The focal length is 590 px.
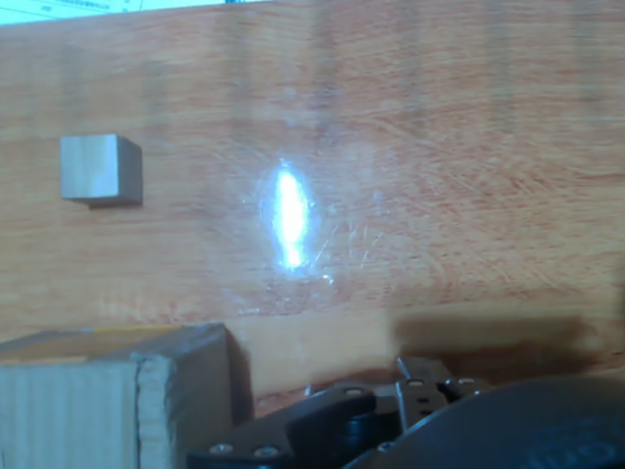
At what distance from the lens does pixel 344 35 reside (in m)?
0.31

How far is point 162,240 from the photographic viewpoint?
1.017 feet

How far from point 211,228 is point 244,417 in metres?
0.10

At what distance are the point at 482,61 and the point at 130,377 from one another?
230mm

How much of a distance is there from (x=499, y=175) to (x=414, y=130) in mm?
49

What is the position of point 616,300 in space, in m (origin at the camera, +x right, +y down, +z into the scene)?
(0.152, 0.033, 0.294)

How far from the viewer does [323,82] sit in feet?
1.02

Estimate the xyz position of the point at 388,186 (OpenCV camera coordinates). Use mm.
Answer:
(39, -25, 304)

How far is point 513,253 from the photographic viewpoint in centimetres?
29.9

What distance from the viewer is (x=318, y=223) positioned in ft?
1.00

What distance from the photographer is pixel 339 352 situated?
30.1 centimetres

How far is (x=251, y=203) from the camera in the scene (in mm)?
308

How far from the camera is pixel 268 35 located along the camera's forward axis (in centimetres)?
31.3

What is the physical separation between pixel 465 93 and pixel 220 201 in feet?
0.46

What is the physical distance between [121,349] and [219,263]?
9.2 centimetres

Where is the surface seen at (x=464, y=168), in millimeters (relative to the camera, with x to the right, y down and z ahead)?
(78, -34, 303)

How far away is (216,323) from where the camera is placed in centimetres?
30.4

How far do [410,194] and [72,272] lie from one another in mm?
182
